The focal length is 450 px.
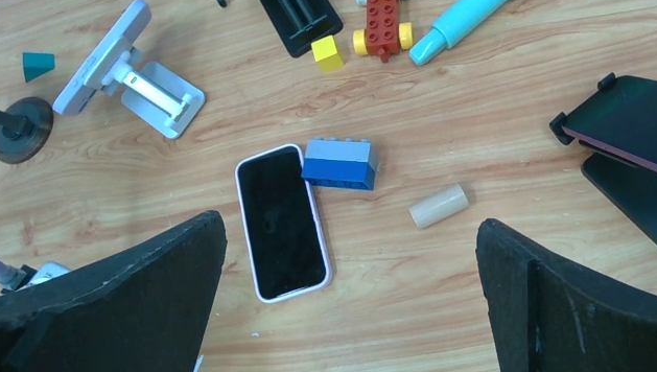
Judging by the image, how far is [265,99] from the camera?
0.508 metres

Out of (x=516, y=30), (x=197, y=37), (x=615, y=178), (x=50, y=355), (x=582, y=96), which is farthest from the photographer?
(x=197, y=37)

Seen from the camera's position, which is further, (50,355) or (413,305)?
(413,305)

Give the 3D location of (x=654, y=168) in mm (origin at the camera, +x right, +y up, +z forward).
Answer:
(211, 11, 271)

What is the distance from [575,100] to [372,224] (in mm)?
221

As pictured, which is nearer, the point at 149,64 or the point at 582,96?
the point at 582,96

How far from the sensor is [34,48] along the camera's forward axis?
2.186 feet

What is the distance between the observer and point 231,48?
54.6 centimetres

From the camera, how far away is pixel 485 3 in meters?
0.422

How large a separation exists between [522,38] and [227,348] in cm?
42.0

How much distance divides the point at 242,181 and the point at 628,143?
0.349m

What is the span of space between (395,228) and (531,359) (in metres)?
0.323

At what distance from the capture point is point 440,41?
1.415 ft

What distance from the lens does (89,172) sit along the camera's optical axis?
1.856 ft

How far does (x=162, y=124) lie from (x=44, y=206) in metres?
0.184

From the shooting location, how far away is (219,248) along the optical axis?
14.9 cm

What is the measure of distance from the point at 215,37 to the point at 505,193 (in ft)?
1.283

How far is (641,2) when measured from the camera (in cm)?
39.6

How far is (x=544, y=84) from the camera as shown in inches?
16.02

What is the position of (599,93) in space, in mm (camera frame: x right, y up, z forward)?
(229, 78, 357)

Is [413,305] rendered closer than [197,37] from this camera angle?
Yes

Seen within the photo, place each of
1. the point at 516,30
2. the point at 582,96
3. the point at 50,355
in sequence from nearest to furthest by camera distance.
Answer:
the point at 50,355, the point at 582,96, the point at 516,30

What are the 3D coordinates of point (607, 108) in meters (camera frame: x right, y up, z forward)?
(0.224, 0.062, 0.338)
